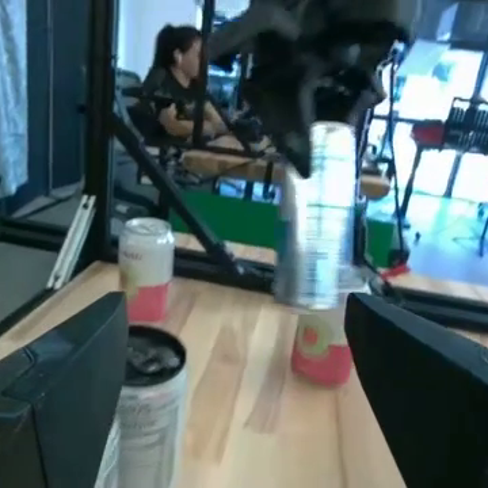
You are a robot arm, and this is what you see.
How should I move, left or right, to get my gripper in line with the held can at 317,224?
right

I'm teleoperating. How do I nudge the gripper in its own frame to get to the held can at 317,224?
right: 0.066 m; down: 0.041 m; forward: 0.193 m

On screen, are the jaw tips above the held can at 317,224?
no

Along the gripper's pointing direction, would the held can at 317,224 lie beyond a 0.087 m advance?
yes

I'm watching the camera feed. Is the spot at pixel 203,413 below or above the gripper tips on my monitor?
below

